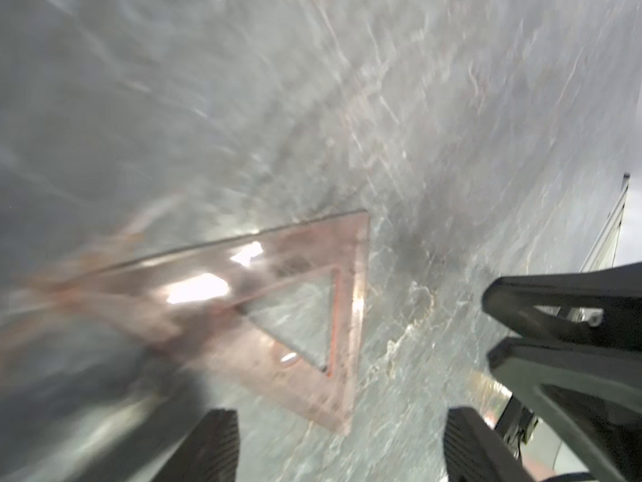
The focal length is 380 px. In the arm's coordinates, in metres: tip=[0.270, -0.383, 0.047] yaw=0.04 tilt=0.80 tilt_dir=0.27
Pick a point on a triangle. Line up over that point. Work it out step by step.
Triangle: at (180, 297)
Going straight down, the gripper lands at: (270, 374)
Error right in the picture ≈ -0.024 m
Error up in the picture ≈ 0.034 m
Picture right, in the arm's axes = (cos(yaw), sin(yaw)) = (cos(0.04), sin(0.04)) = (0.999, 0.040)
Picture up, in the arm's axes = (-sin(yaw), cos(yaw)) = (-0.040, 0.999)
Move = error right · picture right + error up · picture up = -0.024 · (0.999, 0.040) + 0.034 · (-0.040, 0.999) = (-0.025, 0.033) m
New position = tip + move = (0.270, -0.383) + (-0.025, 0.033) = (0.245, -0.350) m
Length of the move = √((-0.025)² + 0.033²) = 0.041 m
Lined up before the move (within 0.02 m)? 0.041 ≥ 0.02, so no
